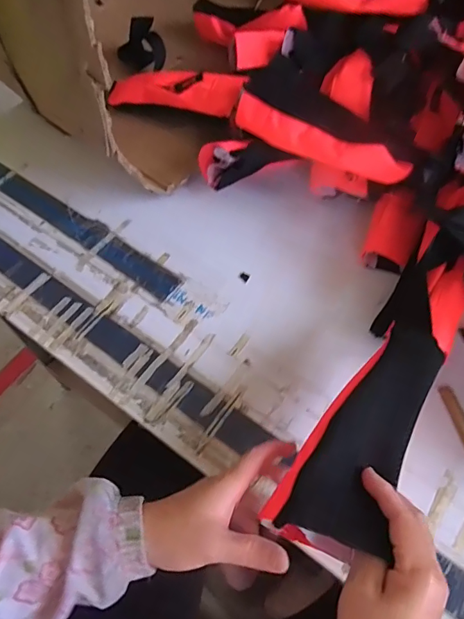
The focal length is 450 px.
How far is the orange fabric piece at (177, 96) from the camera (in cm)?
68.0
